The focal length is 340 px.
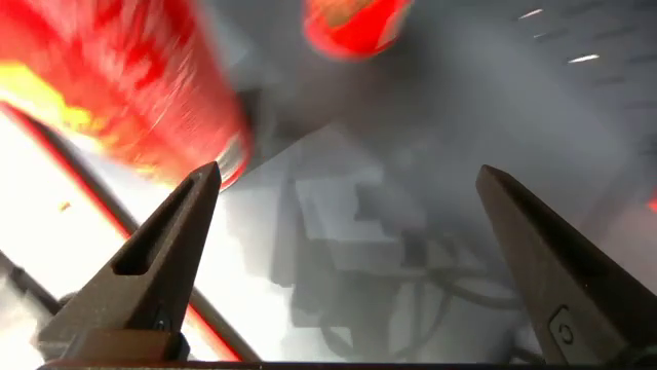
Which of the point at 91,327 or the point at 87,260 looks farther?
the point at 87,260

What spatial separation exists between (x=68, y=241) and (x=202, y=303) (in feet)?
0.306

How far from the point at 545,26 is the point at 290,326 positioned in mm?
303

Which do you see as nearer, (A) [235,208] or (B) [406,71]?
(A) [235,208]

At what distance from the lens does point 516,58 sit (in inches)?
11.17

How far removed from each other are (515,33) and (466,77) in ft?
0.223

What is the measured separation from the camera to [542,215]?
9.2 centimetres

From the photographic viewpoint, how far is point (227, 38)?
0.822 ft

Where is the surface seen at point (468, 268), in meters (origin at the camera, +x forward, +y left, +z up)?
(0.223, -0.095, -0.057)

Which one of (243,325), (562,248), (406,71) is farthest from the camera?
(406,71)

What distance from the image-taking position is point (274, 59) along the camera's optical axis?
0.824ft

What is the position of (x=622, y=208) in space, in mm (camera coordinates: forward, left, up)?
(259, -230, -19)

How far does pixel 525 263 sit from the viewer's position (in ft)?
0.304

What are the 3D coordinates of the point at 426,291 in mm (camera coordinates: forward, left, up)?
(215, -64, -69)

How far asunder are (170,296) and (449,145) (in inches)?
8.63

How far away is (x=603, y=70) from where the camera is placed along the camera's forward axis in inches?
10.64

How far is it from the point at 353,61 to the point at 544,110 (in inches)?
6.40

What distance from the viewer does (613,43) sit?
25.7 centimetres

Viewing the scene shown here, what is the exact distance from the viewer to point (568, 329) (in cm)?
7.6

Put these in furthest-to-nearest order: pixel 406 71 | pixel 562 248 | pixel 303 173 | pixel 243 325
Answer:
pixel 406 71 → pixel 303 173 → pixel 243 325 → pixel 562 248

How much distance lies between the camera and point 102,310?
65 mm

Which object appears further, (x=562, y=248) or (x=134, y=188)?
(x=134, y=188)

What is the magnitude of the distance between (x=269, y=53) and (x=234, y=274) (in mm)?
161
